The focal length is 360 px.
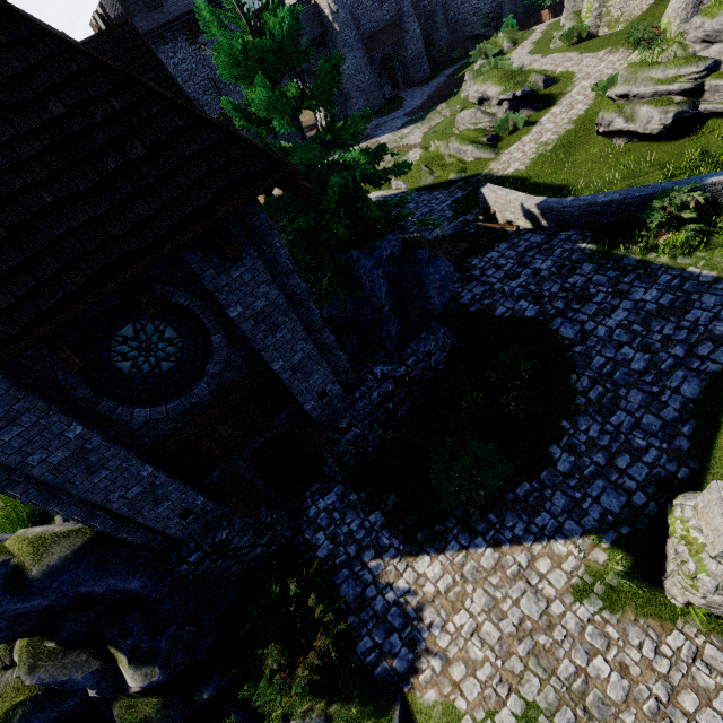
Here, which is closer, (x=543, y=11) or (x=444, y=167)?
(x=444, y=167)

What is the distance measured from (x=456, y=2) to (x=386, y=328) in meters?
57.5

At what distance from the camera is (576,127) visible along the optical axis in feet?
62.1

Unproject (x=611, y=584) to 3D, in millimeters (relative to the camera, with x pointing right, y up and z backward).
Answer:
(5202, -4639, -7516)

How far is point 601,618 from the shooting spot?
729cm

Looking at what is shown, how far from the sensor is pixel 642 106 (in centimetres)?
1559

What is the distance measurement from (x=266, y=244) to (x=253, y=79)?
4.42m

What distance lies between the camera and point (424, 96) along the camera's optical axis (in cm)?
4100

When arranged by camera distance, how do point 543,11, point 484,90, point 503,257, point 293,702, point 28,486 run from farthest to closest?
point 543,11, point 484,90, point 503,257, point 293,702, point 28,486

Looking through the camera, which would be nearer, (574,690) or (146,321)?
(146,321)

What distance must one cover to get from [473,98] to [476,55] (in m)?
12.6

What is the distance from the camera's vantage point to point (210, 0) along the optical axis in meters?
31.8

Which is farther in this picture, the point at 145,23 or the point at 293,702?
the point at 145,23

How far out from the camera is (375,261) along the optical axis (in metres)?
8.66

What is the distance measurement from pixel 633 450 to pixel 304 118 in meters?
65.2

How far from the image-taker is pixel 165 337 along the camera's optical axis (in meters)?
6.38

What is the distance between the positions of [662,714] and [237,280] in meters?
10.6

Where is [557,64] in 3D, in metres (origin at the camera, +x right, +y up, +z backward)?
(13.14, 19.88, -24.23)

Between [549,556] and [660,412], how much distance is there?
13.1 feet

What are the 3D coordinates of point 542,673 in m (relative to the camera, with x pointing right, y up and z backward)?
(3.47, -5.98, -6.93)

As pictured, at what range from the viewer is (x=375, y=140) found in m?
35.7

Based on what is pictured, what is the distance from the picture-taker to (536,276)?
1069 cm

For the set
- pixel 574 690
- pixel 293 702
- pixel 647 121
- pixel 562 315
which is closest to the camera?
pixel 574 690
